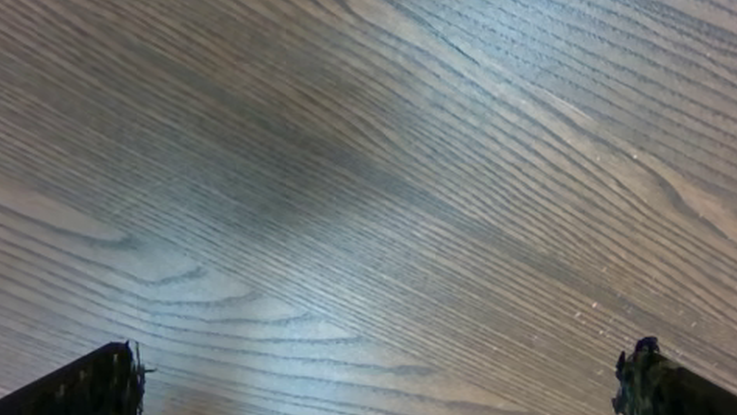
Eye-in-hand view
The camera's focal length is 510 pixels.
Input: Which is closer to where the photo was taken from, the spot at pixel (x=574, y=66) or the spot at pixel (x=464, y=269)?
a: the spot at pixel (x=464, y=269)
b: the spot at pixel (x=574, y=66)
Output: b
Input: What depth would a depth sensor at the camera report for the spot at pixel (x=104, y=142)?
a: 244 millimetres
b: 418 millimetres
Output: a
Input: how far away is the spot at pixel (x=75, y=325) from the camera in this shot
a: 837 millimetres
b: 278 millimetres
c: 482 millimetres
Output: b
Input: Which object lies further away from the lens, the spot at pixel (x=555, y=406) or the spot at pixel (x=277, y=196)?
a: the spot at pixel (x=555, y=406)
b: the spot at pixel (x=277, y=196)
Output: a
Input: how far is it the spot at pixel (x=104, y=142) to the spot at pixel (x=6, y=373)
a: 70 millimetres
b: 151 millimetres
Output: b
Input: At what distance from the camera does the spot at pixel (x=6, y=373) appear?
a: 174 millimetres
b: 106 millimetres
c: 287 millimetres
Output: c
